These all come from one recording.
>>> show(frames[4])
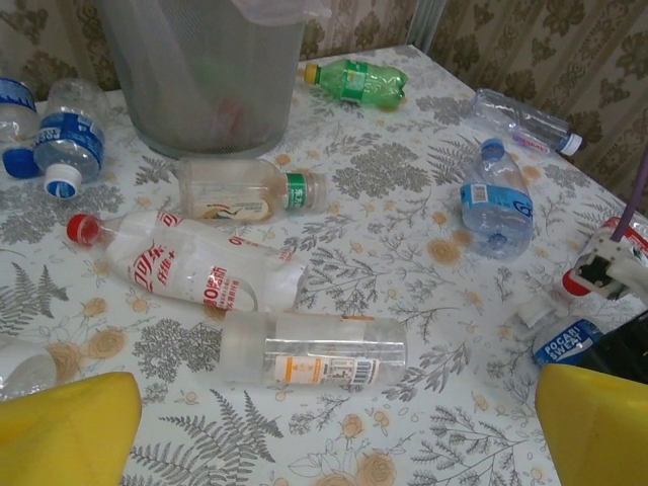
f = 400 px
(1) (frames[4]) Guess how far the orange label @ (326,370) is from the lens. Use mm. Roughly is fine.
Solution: Around 314 mm
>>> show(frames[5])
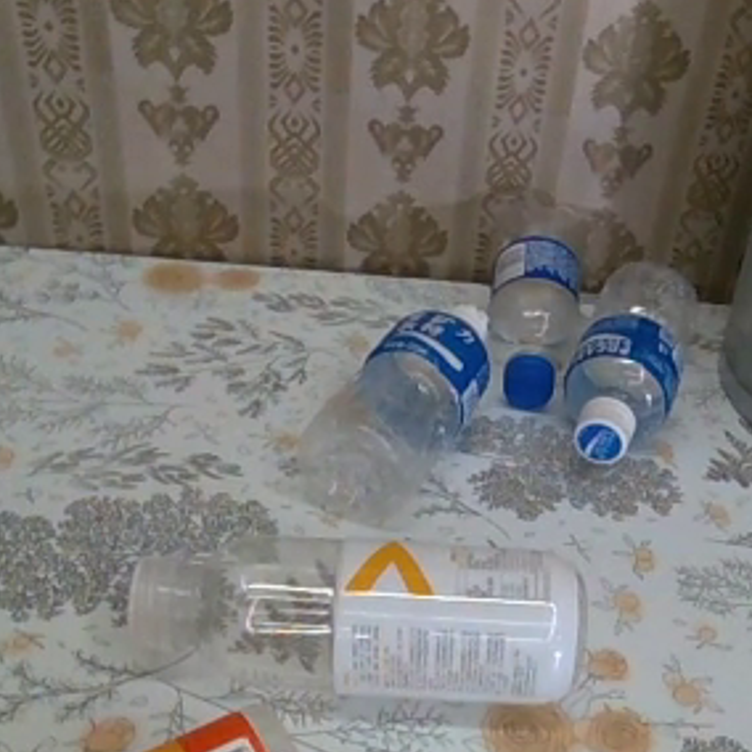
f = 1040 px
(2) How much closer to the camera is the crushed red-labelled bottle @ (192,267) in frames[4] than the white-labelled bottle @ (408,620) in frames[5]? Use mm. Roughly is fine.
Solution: 60 mm
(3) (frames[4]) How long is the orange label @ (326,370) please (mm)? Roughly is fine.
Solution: Around 82 mm
